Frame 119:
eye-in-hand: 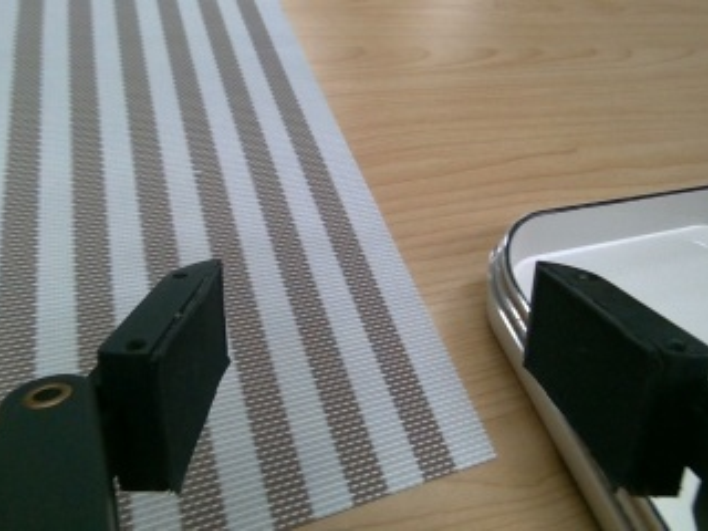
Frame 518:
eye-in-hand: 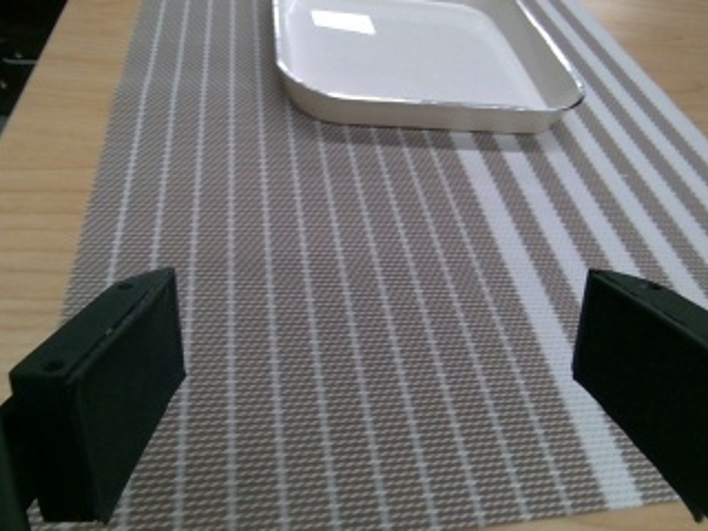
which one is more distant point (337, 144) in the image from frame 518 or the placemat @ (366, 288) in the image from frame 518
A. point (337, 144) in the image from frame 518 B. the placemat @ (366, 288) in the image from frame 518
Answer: A.
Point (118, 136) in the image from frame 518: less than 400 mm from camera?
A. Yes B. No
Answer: A.
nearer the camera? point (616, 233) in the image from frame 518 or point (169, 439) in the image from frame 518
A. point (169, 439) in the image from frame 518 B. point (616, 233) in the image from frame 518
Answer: A.
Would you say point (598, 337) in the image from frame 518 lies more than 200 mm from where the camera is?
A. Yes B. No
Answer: B.
